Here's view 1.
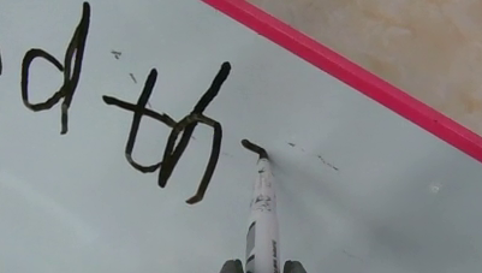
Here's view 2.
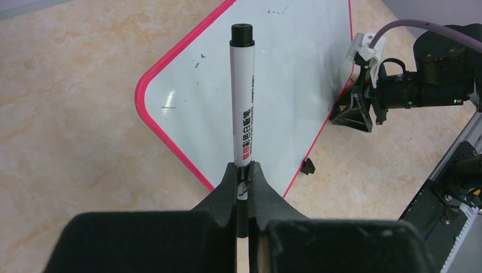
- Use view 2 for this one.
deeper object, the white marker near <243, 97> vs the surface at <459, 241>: the surface at <459, 241>
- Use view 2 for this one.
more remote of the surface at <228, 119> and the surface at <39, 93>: the surface at <39, 93>
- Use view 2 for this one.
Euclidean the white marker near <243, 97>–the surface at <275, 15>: 21cm
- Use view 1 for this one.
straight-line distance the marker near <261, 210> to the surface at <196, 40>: 6cm
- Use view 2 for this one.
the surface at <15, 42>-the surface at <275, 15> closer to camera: the surface at <275, 15>
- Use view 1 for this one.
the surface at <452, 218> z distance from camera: 17cm
